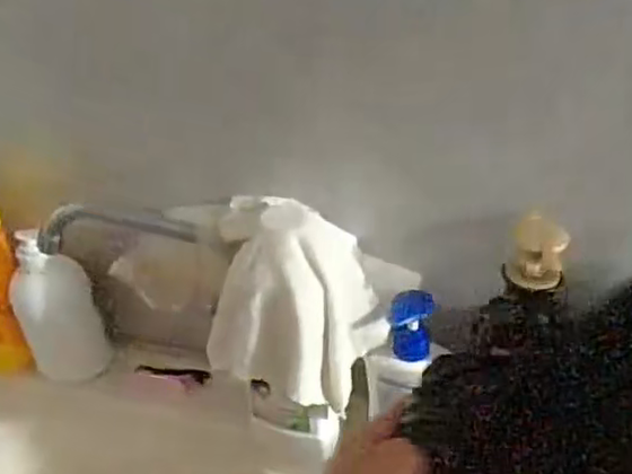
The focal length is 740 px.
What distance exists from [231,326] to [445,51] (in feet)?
0.879

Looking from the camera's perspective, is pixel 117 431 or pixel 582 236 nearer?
pixel 582 236

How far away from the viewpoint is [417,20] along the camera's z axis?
55.6 centimetres

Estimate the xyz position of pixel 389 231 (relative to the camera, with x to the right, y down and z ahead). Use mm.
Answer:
(61, -4, 610)

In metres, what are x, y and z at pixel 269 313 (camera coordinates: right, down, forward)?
(-0.035, 0.058, 0.560)

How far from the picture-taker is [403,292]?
0.582 meters

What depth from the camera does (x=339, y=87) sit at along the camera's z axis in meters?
0.603

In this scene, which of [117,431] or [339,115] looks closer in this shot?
[339,115]

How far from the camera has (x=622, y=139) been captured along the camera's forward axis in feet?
1.697

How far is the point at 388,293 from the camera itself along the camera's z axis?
1.958ft

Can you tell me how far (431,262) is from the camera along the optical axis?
1.946 feet

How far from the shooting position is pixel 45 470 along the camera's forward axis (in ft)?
2.570

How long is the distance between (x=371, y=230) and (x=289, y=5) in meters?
0.198

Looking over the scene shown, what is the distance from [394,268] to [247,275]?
12.6cm

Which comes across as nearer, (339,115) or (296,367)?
(296,367)

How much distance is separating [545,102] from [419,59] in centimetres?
10.2

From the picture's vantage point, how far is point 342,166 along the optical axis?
24.46 inches

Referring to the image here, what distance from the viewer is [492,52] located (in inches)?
20.74

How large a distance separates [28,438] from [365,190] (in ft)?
1.485

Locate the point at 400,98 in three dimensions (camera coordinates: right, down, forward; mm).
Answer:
(66, -109, 579)

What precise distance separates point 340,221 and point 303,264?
9.9 cm

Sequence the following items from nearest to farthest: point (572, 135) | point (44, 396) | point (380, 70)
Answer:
point (572, 135) → point (380, 70) → point (44, 396)

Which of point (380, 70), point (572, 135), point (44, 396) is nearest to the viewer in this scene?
point (572, 135)
